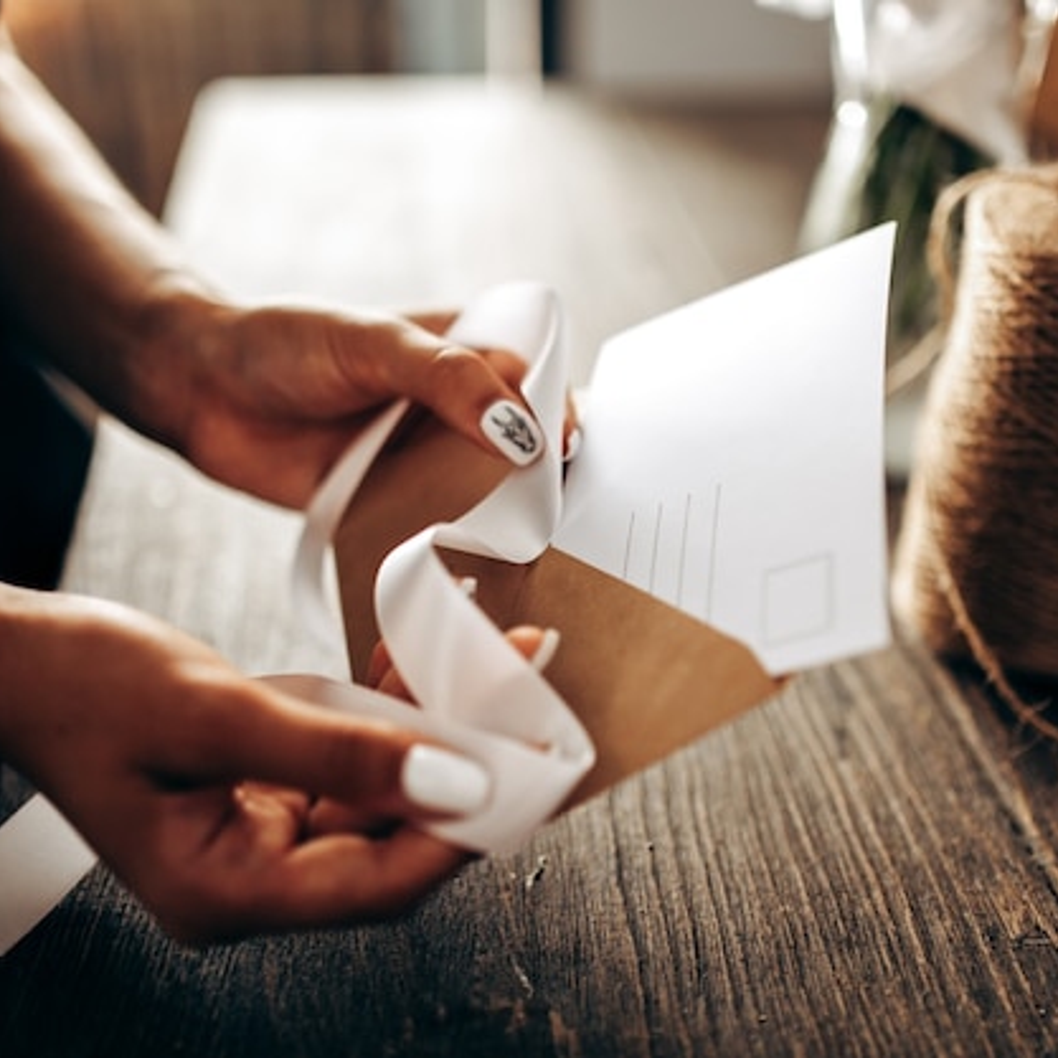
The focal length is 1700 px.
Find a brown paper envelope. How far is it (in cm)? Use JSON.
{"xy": [592, 612], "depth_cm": 45.0}
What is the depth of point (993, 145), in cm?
66.3
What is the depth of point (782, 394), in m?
0.473
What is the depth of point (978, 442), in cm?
52.6
